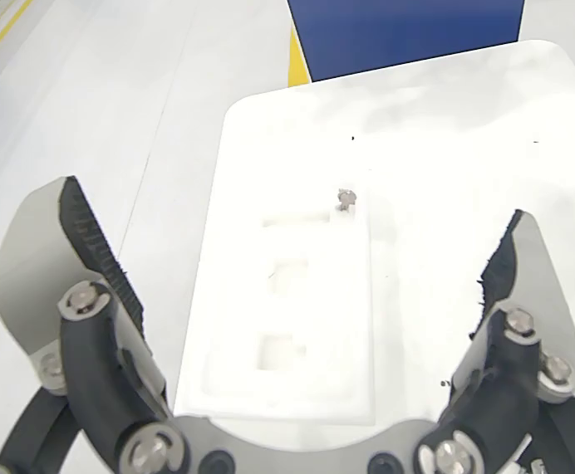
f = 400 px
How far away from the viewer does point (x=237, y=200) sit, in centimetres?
Roughly 58.1 cm.
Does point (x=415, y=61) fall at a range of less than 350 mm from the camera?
no
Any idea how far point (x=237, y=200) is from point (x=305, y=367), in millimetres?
About 258 mm, straight-line.
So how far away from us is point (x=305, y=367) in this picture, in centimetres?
It's roughly 43.2 cm from the lens.
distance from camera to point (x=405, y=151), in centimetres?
I'd estimate 58.2 cm.
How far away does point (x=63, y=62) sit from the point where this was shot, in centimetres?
236.5 cm or so.
